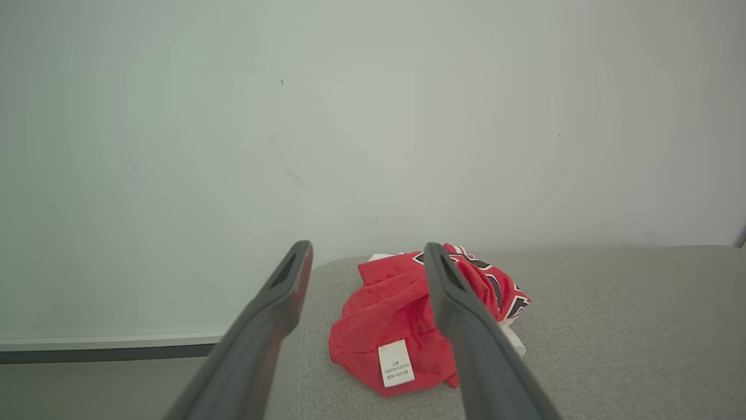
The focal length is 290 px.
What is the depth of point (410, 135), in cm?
53.3
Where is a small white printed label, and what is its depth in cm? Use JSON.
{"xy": [397, 372], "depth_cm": 23.2}
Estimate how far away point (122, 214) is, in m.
0.51
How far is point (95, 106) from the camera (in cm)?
42.9
